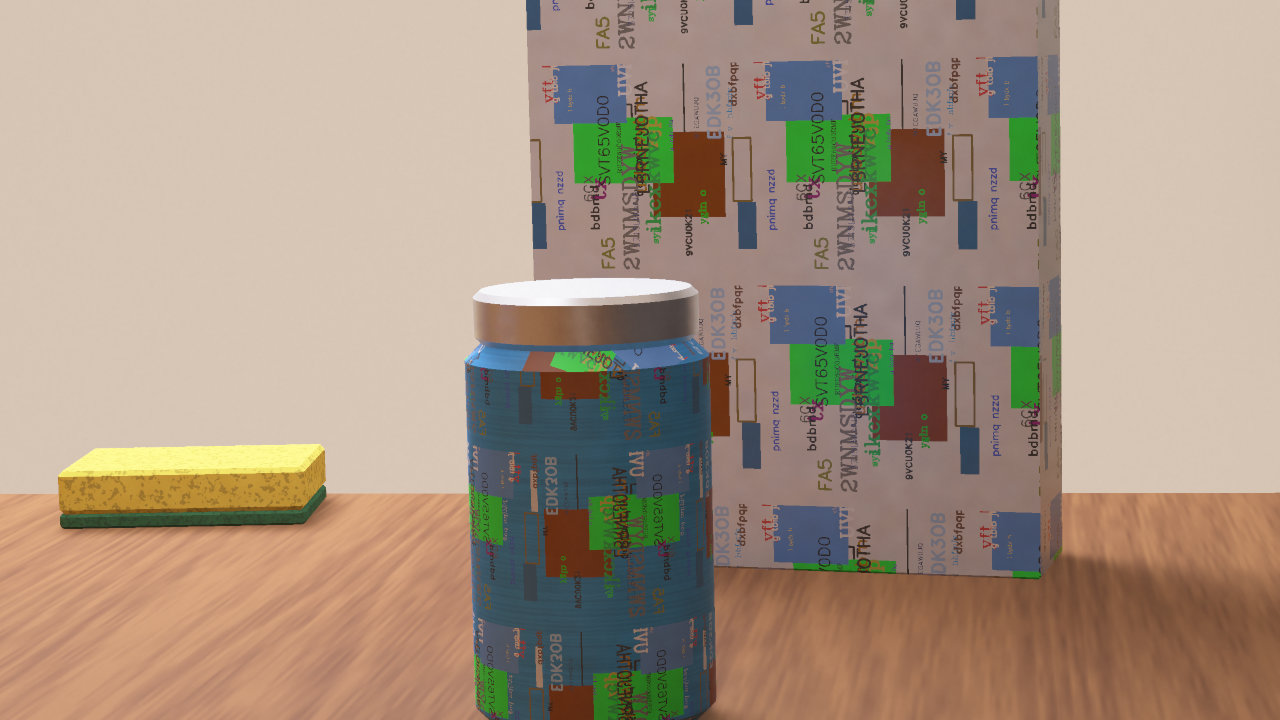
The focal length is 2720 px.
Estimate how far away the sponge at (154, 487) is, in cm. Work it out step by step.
Real span ≈ 11.0 cm
Edges: (58, 489), (322, 484)
Span in pixels = sqrt((322 - 58)^2 + (489 - 484)^2) = 264 px
Distance from the camera = focal length * real span / span in pixels = 2720 * 11.0 / 264 = 113.3 cm
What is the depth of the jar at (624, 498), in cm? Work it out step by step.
Real span ≈ 6.9 cm
Edges: (469, 502), (711, 497)
Span in pixels = sqrt((711 - 469)^2 + (502 - 497)^2) = 242 px
Distance from the camera = focal length * real span / span in pixels = 2720 * 6.9 / 242 = 77.6 cm
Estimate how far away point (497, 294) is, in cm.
76.9
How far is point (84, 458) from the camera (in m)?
1.17
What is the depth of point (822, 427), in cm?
100.1
